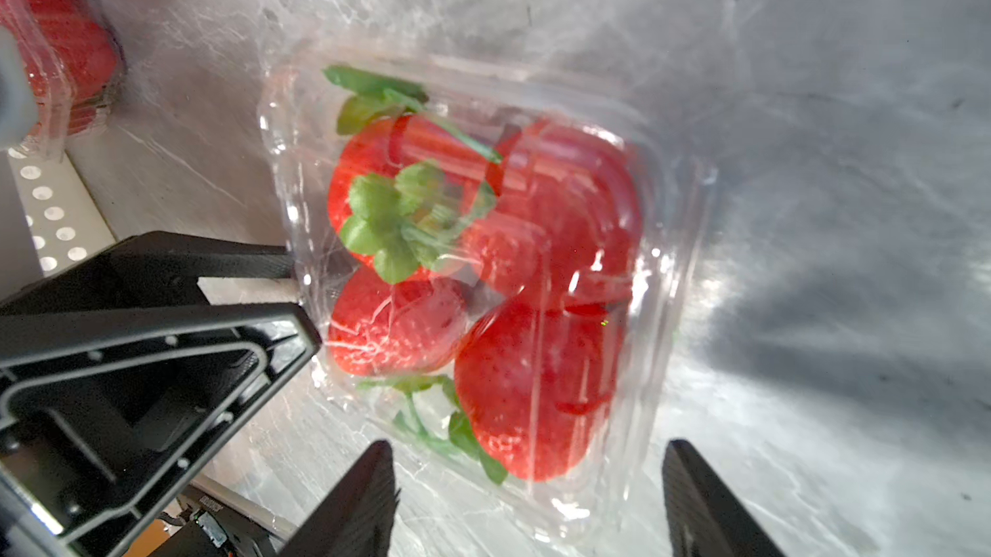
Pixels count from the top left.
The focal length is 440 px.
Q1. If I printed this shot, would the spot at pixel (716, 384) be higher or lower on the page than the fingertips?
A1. Higher.

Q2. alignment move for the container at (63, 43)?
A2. 21.1 cm left; 6.3 cm up.

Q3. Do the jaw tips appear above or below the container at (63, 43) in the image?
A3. Below.

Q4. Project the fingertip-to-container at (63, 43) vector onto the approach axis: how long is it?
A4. 14.4 cm.

